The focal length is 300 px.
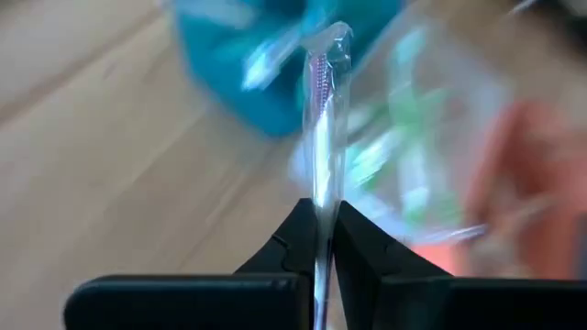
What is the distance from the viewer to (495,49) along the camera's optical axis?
0.396m

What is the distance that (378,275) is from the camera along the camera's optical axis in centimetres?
5.8

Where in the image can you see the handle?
(320, 187)

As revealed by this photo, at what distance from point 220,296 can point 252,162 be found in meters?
0.211

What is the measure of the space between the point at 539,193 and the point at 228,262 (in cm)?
32.1

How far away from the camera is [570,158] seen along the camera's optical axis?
29.2 centimetres

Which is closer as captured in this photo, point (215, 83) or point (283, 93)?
point (283, 93)

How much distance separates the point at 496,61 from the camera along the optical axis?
0.390m

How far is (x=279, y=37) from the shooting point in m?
0.218

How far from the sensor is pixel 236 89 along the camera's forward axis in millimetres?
223

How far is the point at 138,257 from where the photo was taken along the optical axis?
7.82 inches

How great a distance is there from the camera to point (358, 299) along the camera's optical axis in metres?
0.070

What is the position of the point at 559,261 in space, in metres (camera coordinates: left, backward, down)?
(-0.242, -0.270, 0.087)

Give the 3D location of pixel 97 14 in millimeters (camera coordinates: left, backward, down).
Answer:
(159, -237, -124)

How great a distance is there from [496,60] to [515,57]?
0.040m

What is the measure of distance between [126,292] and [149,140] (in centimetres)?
21.1

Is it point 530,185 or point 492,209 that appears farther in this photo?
point 530,185

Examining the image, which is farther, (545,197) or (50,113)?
(545,197)
